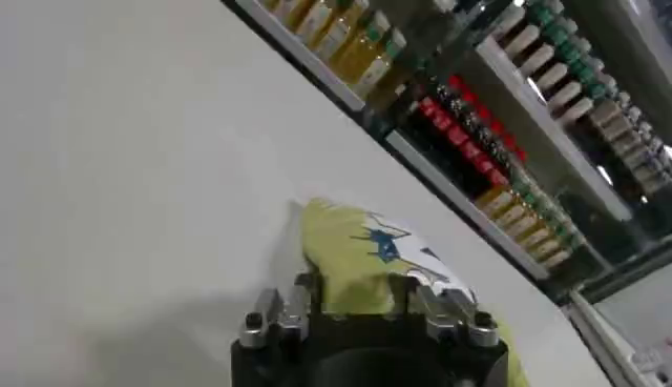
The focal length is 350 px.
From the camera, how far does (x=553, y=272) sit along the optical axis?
132.9 cm

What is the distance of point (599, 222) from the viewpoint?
1.324 m

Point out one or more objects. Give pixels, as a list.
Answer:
- cloth (347,247)

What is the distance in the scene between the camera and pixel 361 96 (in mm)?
1025

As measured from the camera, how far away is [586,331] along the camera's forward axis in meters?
1.104

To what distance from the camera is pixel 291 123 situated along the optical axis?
1.208ft

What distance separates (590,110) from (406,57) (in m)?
0.619

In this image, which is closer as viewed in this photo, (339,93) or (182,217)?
(182,217)

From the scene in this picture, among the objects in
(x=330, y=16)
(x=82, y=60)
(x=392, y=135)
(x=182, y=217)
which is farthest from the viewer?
(x=392, y=135)

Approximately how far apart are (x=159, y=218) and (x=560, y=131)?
1204 mm

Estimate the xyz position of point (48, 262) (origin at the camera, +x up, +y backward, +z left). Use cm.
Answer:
(-2.4, -12.6, 10.6)

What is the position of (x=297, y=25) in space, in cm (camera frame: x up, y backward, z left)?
(47.4, -95.3, 10.9)

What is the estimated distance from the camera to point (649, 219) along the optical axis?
1190 millimetres

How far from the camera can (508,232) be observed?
1.264 metres

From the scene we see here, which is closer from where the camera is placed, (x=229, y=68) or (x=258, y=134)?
(x=258, y=134)

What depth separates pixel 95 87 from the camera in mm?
196

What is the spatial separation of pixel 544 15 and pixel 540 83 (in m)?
0.186

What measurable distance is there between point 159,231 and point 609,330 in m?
1.469
